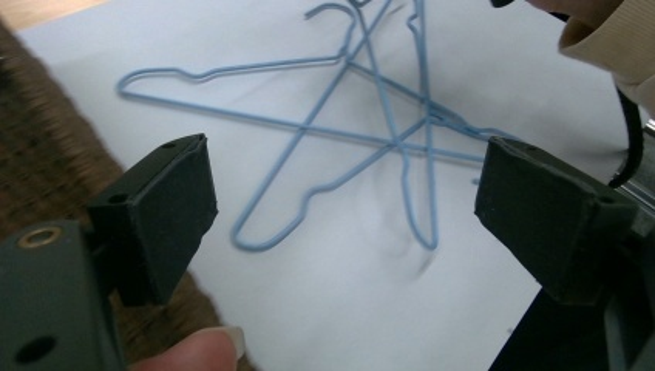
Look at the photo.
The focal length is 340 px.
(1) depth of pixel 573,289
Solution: 7.1 cm
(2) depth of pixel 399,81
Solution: 35.5 cm
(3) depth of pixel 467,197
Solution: 29.3 cm
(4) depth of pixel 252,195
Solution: 26.9 cm
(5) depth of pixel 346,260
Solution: 25.2 cm
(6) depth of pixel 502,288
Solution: 25.6 cm
